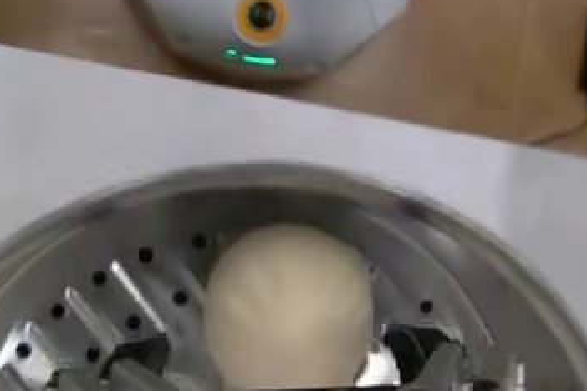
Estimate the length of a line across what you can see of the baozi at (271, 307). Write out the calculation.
Actual size ~ 7.5 cm
Edge pixels: (204, 307), (372, 307)
Size in pixels = 372 - 204 = 168 px
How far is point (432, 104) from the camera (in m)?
1.196
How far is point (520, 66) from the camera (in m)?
1.224
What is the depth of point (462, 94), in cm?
120.6
